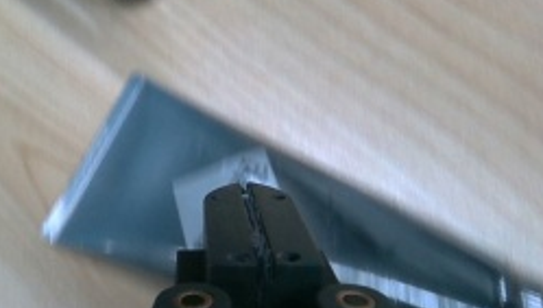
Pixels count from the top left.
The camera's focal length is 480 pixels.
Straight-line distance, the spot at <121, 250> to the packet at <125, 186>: 0.020 meters.
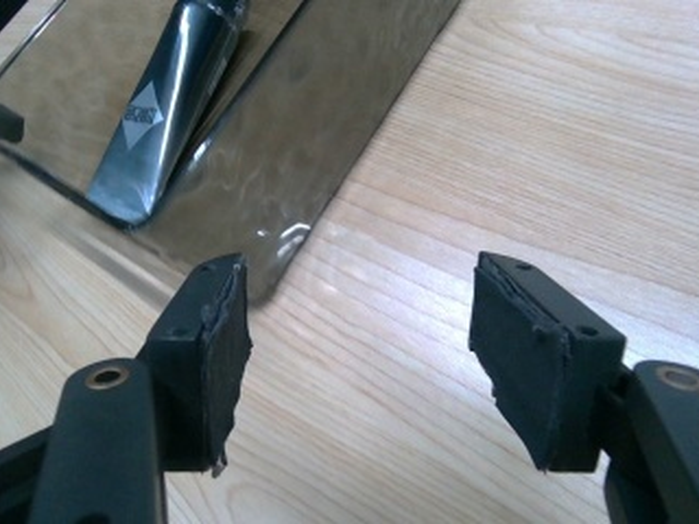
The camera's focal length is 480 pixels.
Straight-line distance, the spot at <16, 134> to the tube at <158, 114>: 0.070 meters.
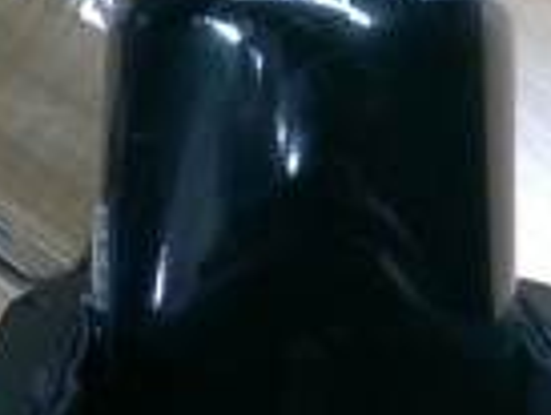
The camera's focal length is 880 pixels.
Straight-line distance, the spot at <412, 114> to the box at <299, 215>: 0.013 meters.
